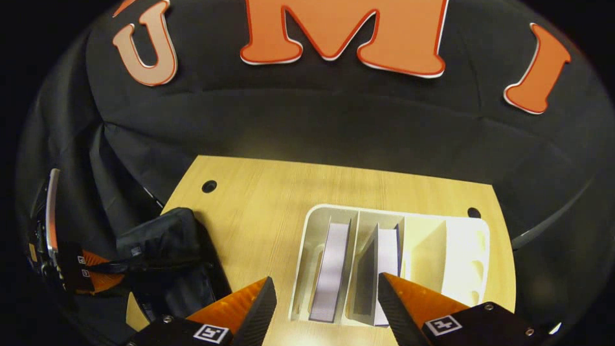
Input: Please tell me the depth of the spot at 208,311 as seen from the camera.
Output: Approximately 8.2 centimetres.
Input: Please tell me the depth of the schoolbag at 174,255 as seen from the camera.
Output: Approximately 38.4 centimetres.
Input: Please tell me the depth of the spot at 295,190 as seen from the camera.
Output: Approximately 58.7 centimetres.
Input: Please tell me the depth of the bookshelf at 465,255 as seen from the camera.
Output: Approximately 25.8 centimetres.
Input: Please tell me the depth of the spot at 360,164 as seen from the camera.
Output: Approximately 60.1 centimetres.
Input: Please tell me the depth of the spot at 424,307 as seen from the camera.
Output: Approximately 7.7 centimetres.
